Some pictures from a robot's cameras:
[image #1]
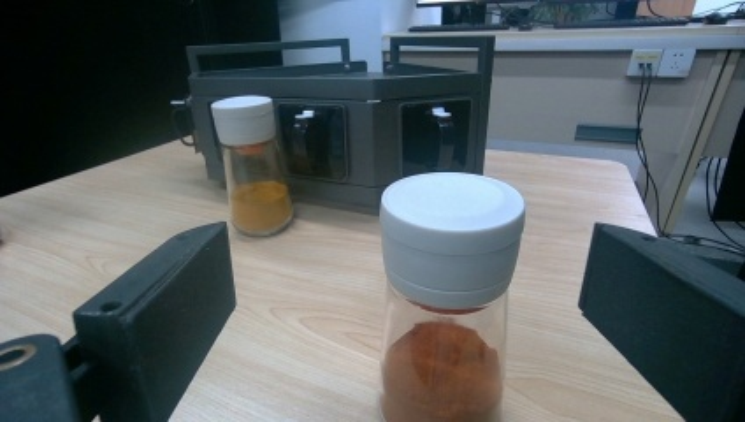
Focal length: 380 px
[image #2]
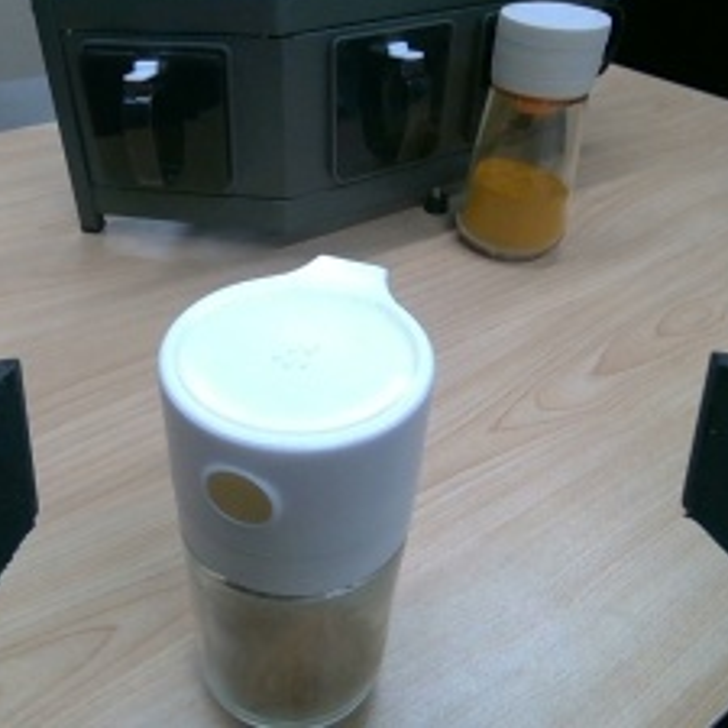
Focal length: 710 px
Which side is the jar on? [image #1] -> left
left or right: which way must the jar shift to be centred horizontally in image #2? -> left
